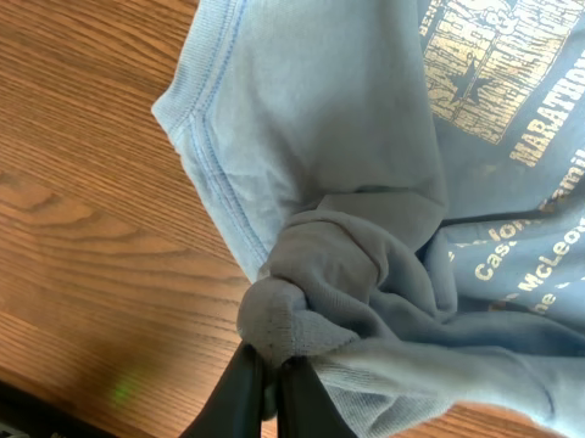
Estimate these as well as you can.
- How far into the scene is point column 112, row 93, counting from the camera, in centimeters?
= 21.2
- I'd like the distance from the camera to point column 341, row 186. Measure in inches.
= 8.1
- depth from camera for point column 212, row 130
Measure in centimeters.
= 20.7
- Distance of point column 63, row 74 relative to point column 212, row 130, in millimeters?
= 92
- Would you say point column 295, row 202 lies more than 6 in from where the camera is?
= yes
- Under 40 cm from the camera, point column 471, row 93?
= yes
